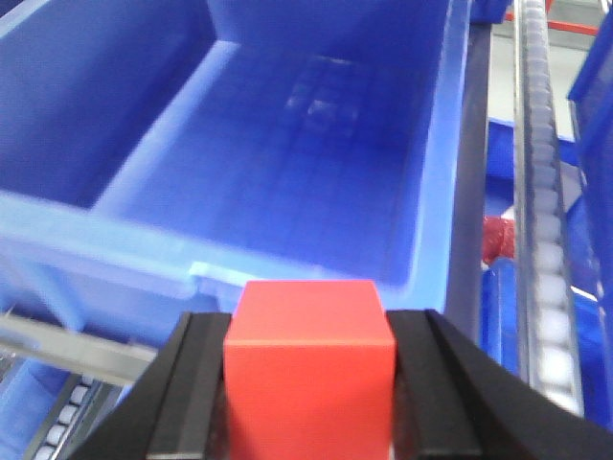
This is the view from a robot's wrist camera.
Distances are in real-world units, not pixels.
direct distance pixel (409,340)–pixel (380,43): 57.1 cm
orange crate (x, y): Not in frame
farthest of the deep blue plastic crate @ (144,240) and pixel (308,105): Pixel (308,105)
